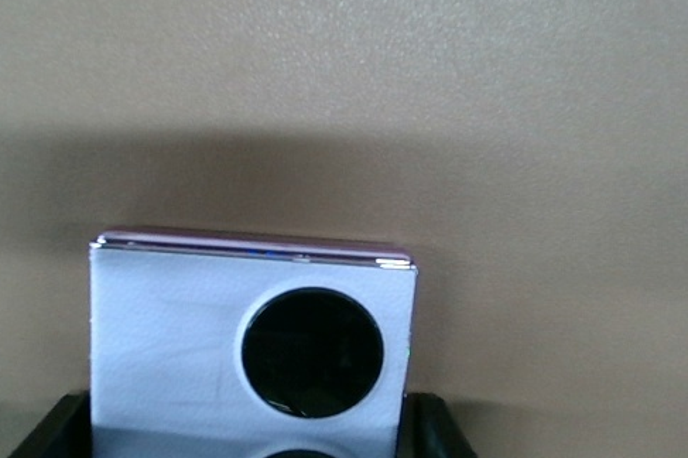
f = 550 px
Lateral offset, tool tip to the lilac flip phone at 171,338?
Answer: Looks like 1.6 cm to the left.
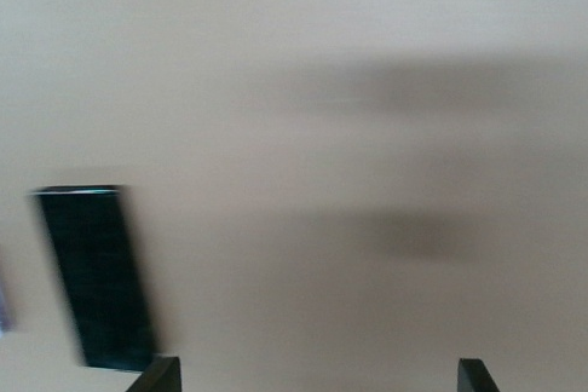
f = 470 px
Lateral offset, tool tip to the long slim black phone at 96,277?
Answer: Looks like 18.6 cm to the left.
